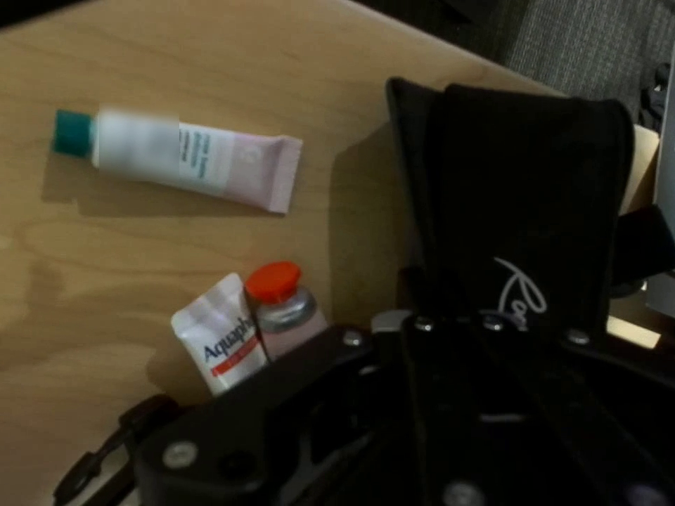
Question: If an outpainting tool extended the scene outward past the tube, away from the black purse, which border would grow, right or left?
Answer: left

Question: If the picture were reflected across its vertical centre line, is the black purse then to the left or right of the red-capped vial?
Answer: left

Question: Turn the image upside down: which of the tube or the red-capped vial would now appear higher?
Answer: the red-capped vial

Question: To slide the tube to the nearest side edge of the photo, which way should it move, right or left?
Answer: left

